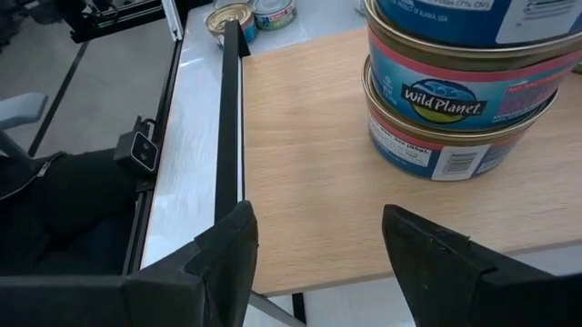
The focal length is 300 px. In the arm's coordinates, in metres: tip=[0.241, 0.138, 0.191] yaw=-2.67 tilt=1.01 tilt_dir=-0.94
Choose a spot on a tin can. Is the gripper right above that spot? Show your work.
Tin can: pixel (439, 155)
Where the gripper would land: (340, 258)
Offset right in the picture: about 0.054 m
Offset up in the picture: about 0.035 m
Picture right, in the arm's axes = (cos(yaw), sin(yaw)) = (cos(-2.67), sin(-2.67)) = (-0.891, -0.454)
Picture up, in the arm's axes = (-sin(yaw), cos(yaw)) = (0.454, -0.891)
Move = offset right * picture right + offset up * picture up = 0.054 * (-0.891, -0.454) + 0.035 * (0.454, -0.891) = (-0.032, -0.056) m
Goal = tip + move = (0.241, 0.138) + (-0.032, -0.056) = (0.209, 0.082) m
Length of the move = sqrt((-0.032)^2 + (-0.056)^2) = 0.064 m
Lined up (within 0.02 m)? 0.064 >= 0.02, so no
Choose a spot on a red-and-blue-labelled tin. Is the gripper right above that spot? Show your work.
Red-and-blue-labelled tin: pixel (451, 100)
Where the gripper would land: (340, 258)
Offset right in the picture: about 0.054 m
Offset up in the picture: about 0.035 m
Picture right, in the arm's axes = (cos(yaw), sin(yaw)) = (cos(-2.67), sin(-2.67)) = (-0.891, -0.454)
Picture up, in the arm's axes = (-sin(yaw), cos(yaw)) = (0.454, -0.891)
Move = offset right * picture right + offset up * picture up = 0.054 * (-0.891, -0.454) + 0.035 * (0.454, -0.891) = (-0.032, -0.056) m
Goal = tip + move = (0.241, 0.138) + (-0.032, -0.056) = (0.209, 0.082) m
Length of the move = sqrt((-0.032)^2 + (-0.056)^2) = 0.064 m
Lined up (within 0.02 m)? 0.064 >= 0.02, so no
